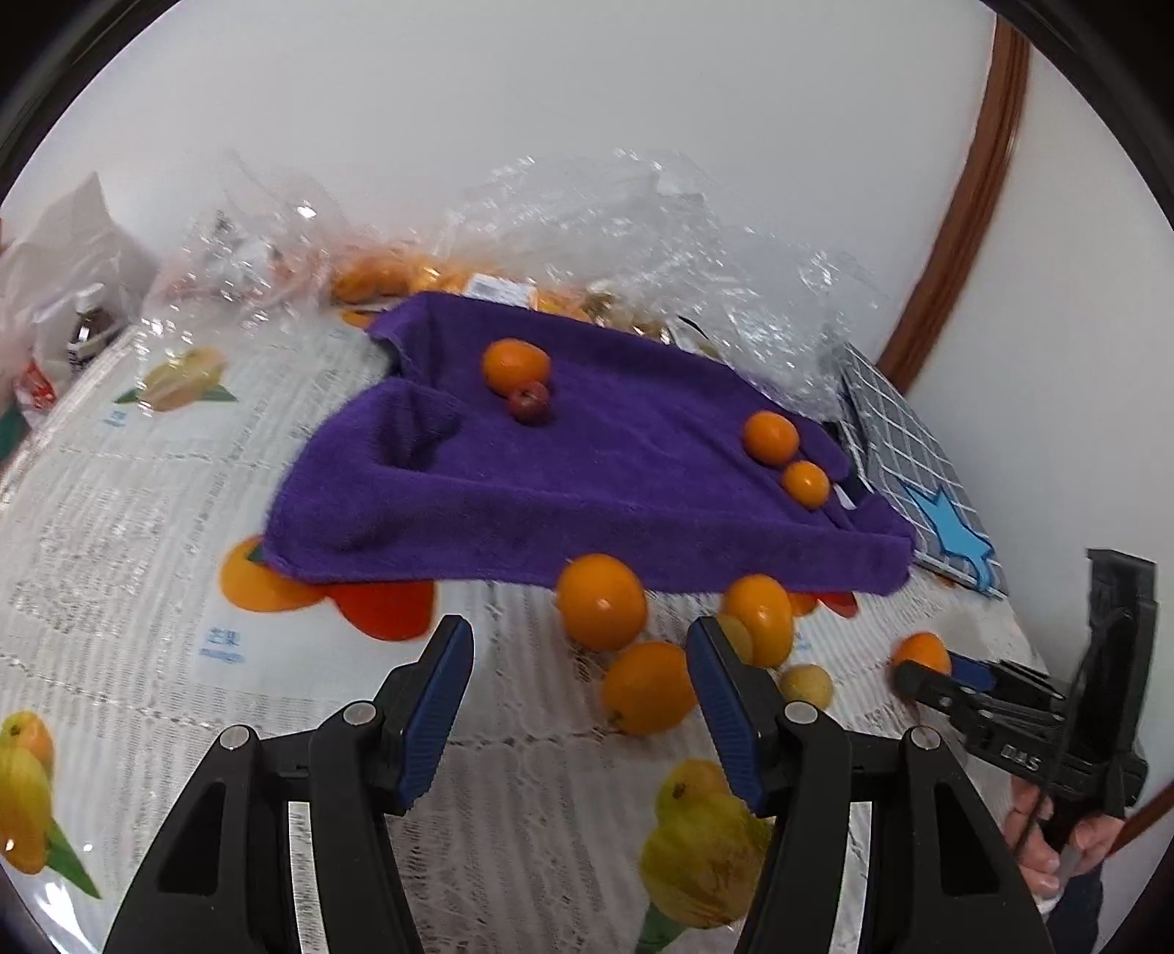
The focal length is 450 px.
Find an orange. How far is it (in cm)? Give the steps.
Pixel: (601, 601)
Opposite edges: (561, 615), (643, 588)
Span in pixels = sqrt((643 - 561)**2 + (615 - 588)**2) = 86 px
True span ~ 3.1 cm
Depth = focal length * true span / span in pixels = 450 * 3.1 / 86 = 16.2 cm
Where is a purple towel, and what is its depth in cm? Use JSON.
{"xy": [422, 481], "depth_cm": 14.7}
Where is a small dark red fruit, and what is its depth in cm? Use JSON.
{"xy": [532, 398], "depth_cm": 24.3}
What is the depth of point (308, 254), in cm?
24.2
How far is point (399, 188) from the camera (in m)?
0.35
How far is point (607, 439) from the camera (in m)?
0.27
